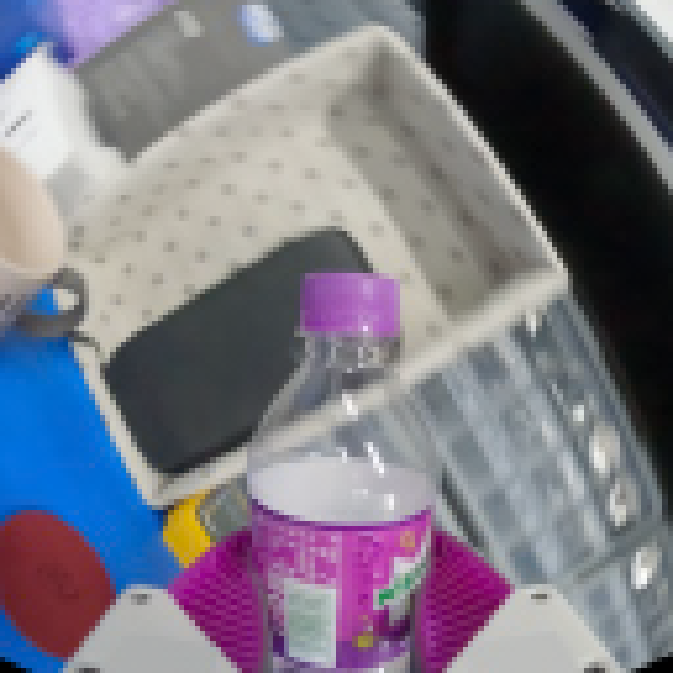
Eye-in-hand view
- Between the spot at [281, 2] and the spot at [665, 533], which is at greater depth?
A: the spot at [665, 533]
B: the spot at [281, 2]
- B
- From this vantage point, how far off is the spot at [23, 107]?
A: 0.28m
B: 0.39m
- A
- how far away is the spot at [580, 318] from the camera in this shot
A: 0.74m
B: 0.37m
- B
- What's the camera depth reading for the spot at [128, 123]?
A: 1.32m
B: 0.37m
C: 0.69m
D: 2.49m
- B
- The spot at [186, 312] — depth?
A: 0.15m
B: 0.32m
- B
